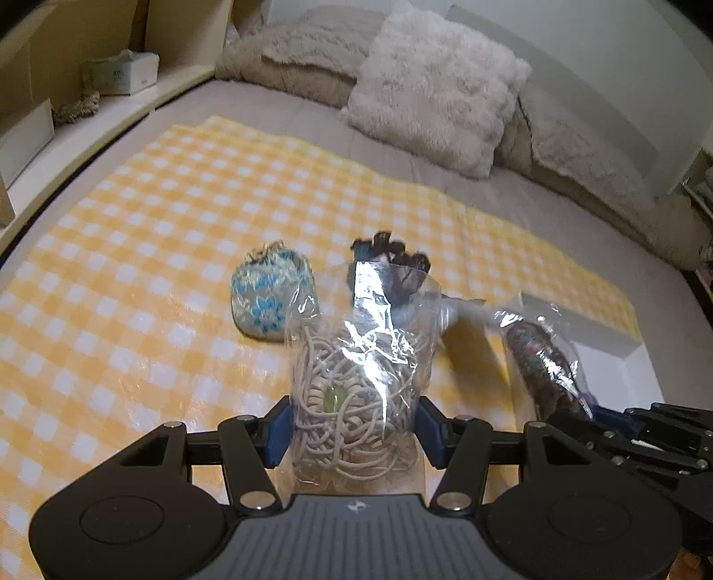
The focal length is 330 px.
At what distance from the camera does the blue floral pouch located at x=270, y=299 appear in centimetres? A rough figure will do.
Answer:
27
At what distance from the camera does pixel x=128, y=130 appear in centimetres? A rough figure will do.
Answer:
38
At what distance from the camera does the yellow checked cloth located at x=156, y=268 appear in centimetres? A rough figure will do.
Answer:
27
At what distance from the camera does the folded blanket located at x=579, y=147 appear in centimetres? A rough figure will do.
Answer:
73
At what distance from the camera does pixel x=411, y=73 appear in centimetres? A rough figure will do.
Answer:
54
